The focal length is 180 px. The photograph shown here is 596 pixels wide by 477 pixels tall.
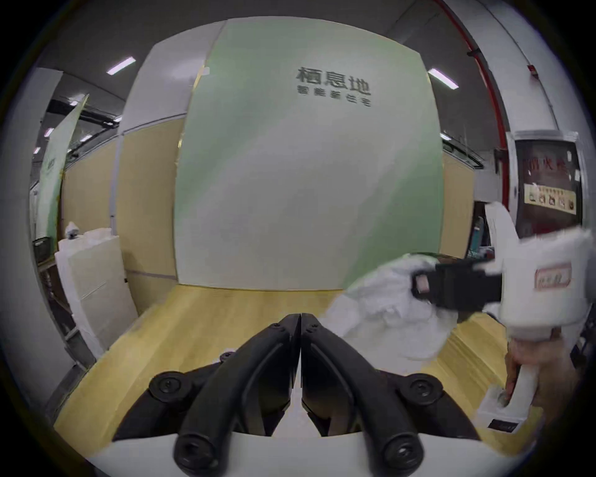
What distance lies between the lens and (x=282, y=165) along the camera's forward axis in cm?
54.9

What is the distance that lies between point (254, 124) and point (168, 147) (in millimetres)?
348

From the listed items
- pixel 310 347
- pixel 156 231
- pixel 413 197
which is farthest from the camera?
pixel 413 197

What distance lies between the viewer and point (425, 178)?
607mm

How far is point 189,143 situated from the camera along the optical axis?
1.620ft

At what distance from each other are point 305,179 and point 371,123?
36.2cm

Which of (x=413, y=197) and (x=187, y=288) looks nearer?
(x=187, y=288)

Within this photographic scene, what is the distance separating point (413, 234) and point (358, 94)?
2.044 feet

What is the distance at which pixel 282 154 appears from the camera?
543 millimetres

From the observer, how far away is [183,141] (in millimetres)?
489

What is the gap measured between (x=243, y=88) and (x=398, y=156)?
25.86 inches

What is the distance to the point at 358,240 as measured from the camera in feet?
2.03

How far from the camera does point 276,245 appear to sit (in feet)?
1.94

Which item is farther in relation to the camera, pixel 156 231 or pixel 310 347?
pixel 156 231

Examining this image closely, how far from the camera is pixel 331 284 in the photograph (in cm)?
63.8

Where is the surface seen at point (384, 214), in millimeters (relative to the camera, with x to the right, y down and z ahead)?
(325, -94, 614)

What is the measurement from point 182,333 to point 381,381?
18.63 inches

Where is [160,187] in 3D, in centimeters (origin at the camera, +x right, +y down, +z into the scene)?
(-52.6, -19.6, 51.9)

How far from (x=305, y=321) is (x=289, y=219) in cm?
49.9

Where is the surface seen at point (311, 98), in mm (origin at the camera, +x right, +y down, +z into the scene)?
(49, -518, 516)

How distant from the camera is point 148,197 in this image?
0.52 m

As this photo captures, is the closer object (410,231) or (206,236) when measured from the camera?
(206,236)

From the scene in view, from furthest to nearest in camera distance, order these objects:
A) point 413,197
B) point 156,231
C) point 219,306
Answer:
1. point 413,197
2. point 156,231
3. point 219,306
